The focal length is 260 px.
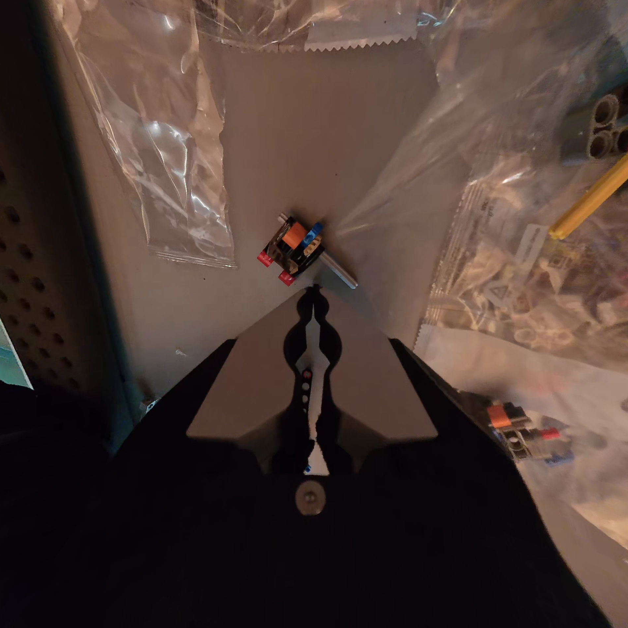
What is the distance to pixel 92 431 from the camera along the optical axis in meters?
0.243

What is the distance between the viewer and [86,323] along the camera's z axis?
7.55 inches

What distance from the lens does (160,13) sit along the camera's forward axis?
109 mm

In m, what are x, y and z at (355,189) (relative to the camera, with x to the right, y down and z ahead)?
(0.020, -0.060, 0.127)

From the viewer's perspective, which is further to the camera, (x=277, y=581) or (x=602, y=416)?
(x=602, y=416)

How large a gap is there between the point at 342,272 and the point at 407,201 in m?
0.046

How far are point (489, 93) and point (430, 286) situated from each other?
7.9 centimetres

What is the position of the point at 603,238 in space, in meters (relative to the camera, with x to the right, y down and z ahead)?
(0.120, -0.032, 0.109)

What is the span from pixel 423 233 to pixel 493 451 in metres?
0.099

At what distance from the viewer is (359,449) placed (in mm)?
70

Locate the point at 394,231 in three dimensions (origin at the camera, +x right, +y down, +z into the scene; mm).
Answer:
(40, -41, 132)

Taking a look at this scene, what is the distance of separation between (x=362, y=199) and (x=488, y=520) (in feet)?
0.406

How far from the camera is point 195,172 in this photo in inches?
5.52

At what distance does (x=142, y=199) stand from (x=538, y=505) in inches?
13.08

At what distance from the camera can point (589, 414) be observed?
0.135 meters

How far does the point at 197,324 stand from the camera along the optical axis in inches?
7.48

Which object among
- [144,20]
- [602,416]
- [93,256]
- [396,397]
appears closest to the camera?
[396,397]

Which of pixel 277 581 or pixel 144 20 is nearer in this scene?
pixel 277 581

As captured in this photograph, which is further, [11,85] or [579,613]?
[11,85]

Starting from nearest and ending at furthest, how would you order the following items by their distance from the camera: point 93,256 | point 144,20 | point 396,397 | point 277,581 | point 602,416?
point 277,581 → point 396,397 → point 144,20 → point 602,416 → point 93,256

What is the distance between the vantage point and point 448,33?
0.096m

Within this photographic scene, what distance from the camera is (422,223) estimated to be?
0.417 feet

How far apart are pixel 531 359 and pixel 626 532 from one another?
143mm
